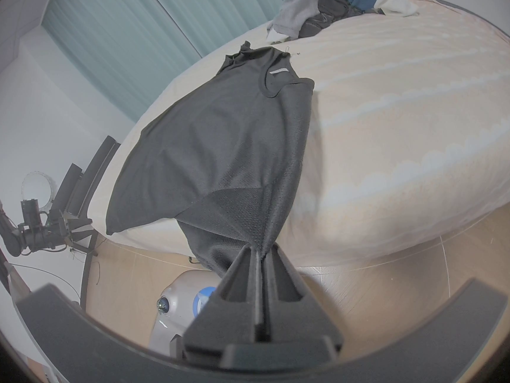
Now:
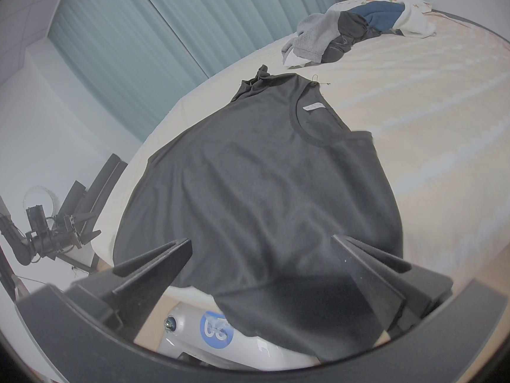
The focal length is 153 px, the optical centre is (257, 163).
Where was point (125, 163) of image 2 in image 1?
[119, 144]
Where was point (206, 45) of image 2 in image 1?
[200, 26]
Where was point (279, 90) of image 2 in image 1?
[256, 62]
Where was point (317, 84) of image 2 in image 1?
[288, 54]
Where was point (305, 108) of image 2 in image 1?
[271, 72]
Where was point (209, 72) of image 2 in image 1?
[203, 54]
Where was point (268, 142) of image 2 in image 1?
[238, 101]
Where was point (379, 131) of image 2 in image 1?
[327, 83]
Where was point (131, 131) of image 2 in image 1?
[126, 114]
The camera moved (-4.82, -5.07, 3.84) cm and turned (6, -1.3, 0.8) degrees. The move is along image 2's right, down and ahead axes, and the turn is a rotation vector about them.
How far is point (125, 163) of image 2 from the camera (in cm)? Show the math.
Match in image 1: (119, 144)
Lens distortion: too large to triangulate
Depth by eye ~ 180.6 cm
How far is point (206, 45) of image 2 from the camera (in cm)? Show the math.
Match in image 1: (200, 26)
Lens distortion: too large to triangulate
Depth by eye ~ 123.7 cm
